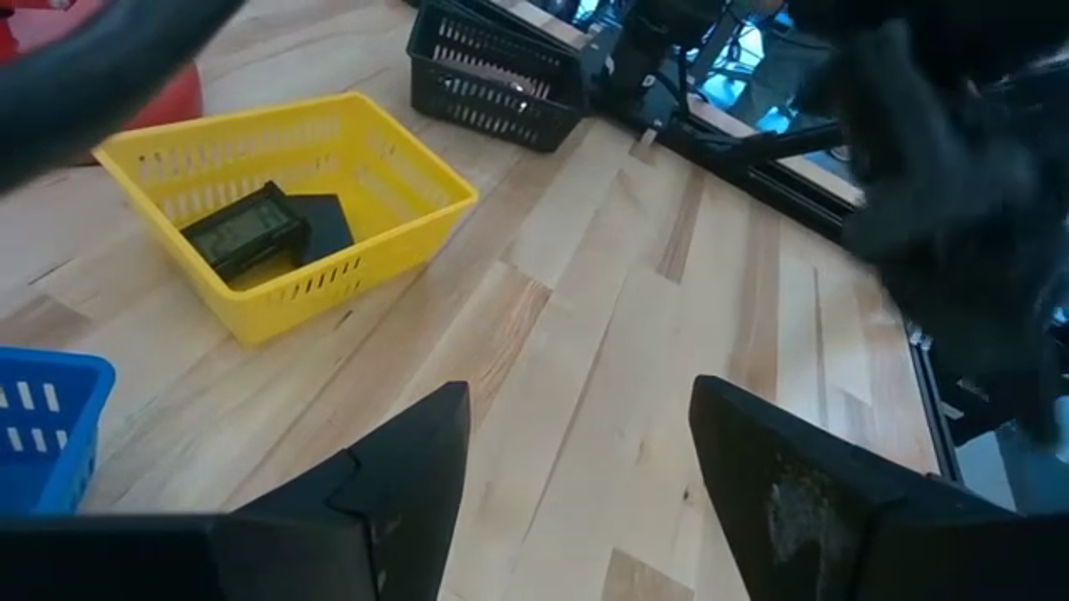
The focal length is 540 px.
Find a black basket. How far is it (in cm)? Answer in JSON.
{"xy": [518, 106], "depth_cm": 44.5}
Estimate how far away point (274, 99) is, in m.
0.401
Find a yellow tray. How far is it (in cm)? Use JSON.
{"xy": [328, 147], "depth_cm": 34.2}
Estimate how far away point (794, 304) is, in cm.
47.8
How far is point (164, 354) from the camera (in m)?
0.250
